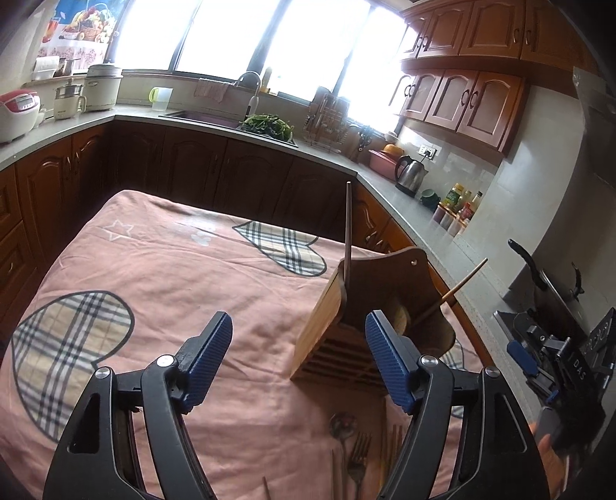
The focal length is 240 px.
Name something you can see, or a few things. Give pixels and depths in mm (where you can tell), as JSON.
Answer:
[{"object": "spoon", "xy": [343, 423], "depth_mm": 220}, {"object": "kettle", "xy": [410, 173], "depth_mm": 1293}, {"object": "rice cooker", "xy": [17, 114]}, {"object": "wooden utensil holder", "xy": [327, 323], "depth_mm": 201}, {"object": "fork", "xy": [358, 458]}, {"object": "dark chopstick", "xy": [349, 227]}]

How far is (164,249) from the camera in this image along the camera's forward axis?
344 mm

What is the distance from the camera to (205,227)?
43.2cm

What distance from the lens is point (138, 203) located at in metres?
0.403

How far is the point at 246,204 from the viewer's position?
51.11 inches

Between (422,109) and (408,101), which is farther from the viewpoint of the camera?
(408,101)

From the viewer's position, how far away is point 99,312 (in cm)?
20.9

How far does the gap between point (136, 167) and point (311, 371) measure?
1371 millimetres

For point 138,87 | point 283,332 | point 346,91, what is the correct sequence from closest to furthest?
point 283,332, point 138,87, point 346,91

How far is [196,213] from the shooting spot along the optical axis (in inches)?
18.04

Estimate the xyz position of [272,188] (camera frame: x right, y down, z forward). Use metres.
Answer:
(-0.131, -0.348, 1.255)

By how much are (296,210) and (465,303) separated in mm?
1031

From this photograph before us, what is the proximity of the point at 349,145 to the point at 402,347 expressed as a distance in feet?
5.511

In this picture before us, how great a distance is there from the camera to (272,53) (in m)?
1.349

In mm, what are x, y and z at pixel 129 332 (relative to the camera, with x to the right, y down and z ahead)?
(-193, 92, 213)

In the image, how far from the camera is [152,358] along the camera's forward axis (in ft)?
0.672

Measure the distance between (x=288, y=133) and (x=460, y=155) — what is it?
108.0 cm

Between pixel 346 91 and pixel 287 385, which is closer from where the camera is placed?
pixel 287 385
